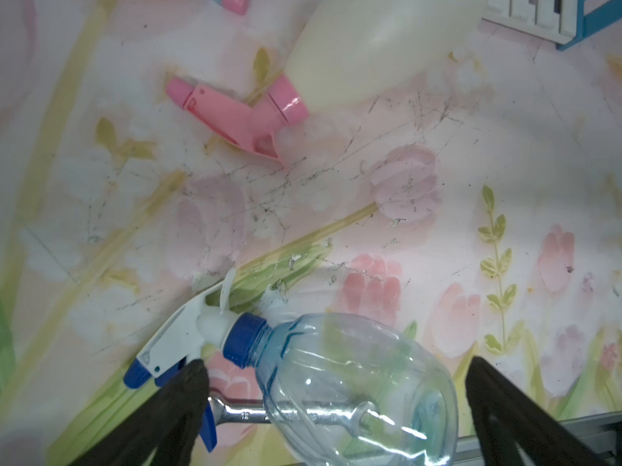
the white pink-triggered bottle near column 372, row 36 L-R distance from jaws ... Right: 0.8 inches.
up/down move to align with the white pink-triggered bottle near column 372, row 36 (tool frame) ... Up: 4.3 inches.
